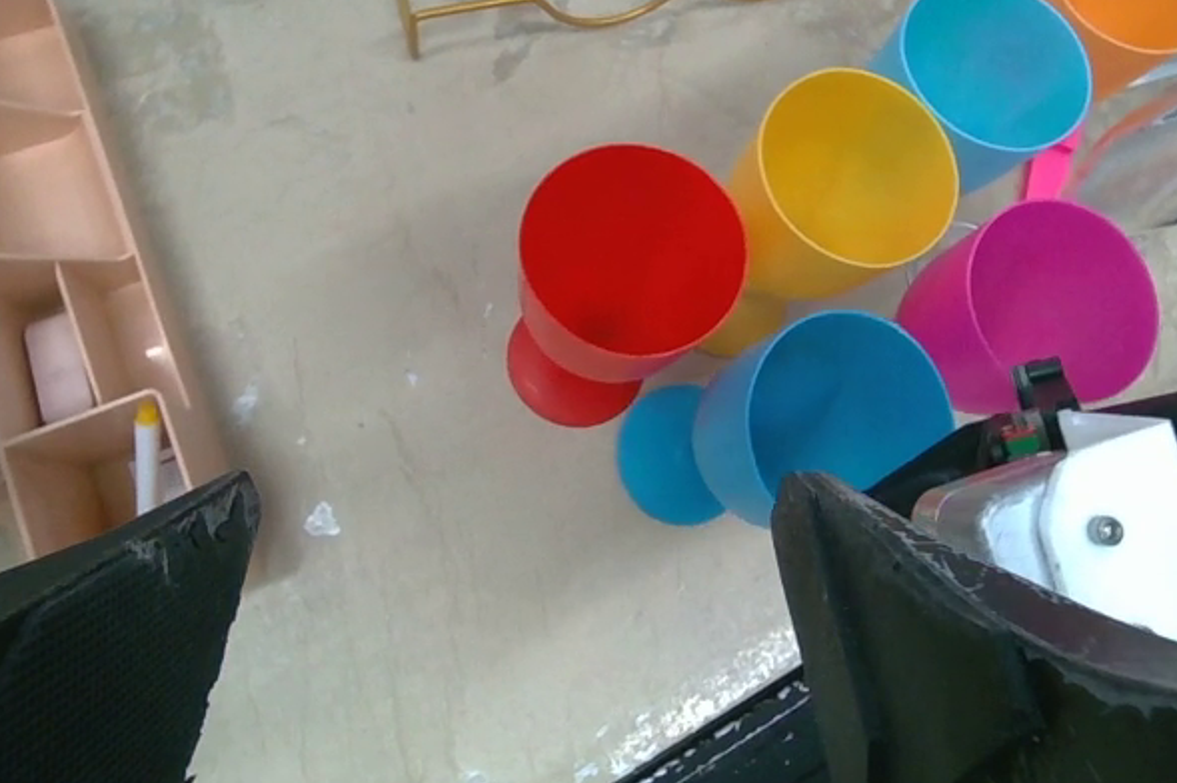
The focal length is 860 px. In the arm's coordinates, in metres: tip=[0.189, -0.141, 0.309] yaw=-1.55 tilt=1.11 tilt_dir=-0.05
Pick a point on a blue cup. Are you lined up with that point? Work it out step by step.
Blue cup: at (986, 54)
Where the gripper would land if lowered vertically: (480, 549)
Error right in the picture ~ 0.220 m
Error up in the picture ~ 0.215 m
Picture right, in the arm's axes = (cos(yaw), sin(yaw)) = (cos(-1.55), sin(-1.55)) = (0.021, -1.000)
Picture up, in the arm's axes = (-sin(yaw), cos(yaw)) = (1.000, 0.021)
Move = error right * picture right + error up * picture up = 0.220 * (0.021, -1.000) + 0.215 * (1.000, 0.021) = (0.220, -0.215) m
Target = tip + move = (0.189, -0.141) + (0.220, -0.215) = (0.409, -0.356) m
Distance to move = sqrt(0.220**2 + (-0.215)**2) = 0.308 m
Lined up (within 0.02 m)? 0.308 >= 0.02, so no
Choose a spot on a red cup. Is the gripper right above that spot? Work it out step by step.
Red cup: at (632, 242)
Where the gripper would land if lowered vertically: (480, 549)
Error right in the picture ~ 0.058 m
Error up in the picture ~ 0.124 m
Picture right, in the arm's axes = (cos(yaw), sin(yaw)) = (cos(-1.55), sin(-1.55)) = (0.021, -1.000)
Picture up, in the arm's axes = (-sin(yaw), cos(yaw)) = (1.000, 0.021)
Move = error right * picture right + error up * picture up = 0.058 * (0.021, -1.000) + 0.124 * (1.000, 0.021) = (0.125, -0.055) m
Target = tip + move = (0.189, -0.141) + (0.125, -0.055) = (0.314, -0.196) m
Distance to move = sqrt(0.125**2 + (-0.055)**2) = 0.137 m
Lined up (within 0.02 m)? 0.137 >= 0.02, so no
